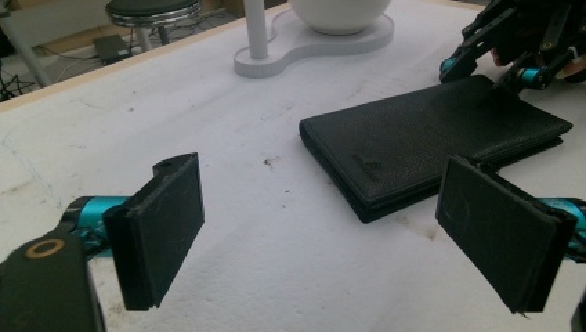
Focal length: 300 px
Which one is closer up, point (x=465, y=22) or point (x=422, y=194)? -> point (x=422, y=194)
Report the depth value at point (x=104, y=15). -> 158.7 centimeters
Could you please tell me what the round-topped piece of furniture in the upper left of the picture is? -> A stool.
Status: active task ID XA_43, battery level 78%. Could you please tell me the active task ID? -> XA_43
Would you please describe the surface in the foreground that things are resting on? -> It is a white tabletop with some dark marks and smudges on it.
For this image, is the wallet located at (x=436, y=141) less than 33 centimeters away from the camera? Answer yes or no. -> yes
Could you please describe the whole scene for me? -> A black wallet lies on a marked white tabletop, with the dark jaws of a gripper in the foreground and another gripper reaching in from the upper right. Behind the wallet is a white stand with a rounded white object, and a stool can be seen beyond the table at the upper left.
